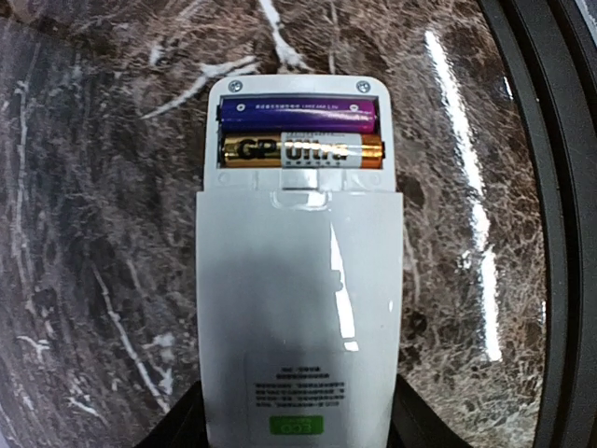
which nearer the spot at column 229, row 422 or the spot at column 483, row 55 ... spot at column 229, row 422
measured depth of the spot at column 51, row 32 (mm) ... 188
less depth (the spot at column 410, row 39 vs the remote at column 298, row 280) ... remote at column 298, row 280
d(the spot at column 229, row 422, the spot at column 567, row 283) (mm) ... 144
